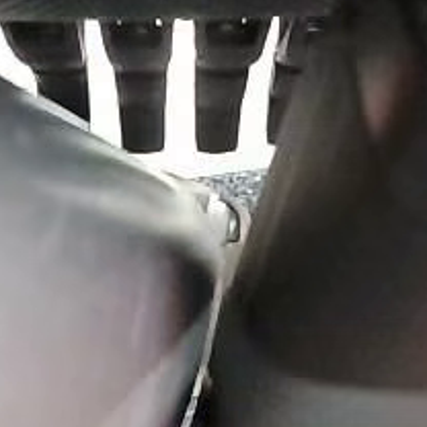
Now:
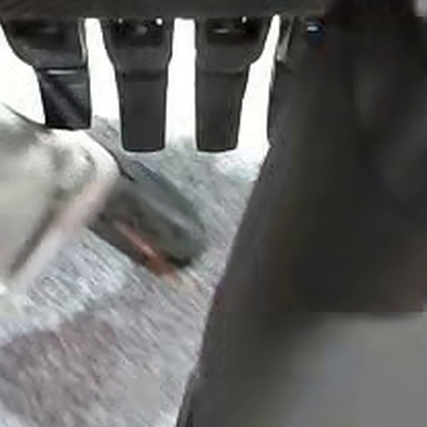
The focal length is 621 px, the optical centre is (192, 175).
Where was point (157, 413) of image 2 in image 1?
out of view
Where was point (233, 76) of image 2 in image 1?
on the gripper
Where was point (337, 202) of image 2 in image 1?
on the gripper
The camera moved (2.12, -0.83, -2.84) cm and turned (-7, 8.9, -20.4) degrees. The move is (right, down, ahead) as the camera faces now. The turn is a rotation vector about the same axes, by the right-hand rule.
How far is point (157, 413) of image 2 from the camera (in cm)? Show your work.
Match in image 1: out of view, so can't triangulate
Estimated depth ≈ 53.9 cm
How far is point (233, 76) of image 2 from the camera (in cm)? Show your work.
Match in image 1: it moves with the camera, so can't triangulate
Estimated depth ≈ 14.7 cm
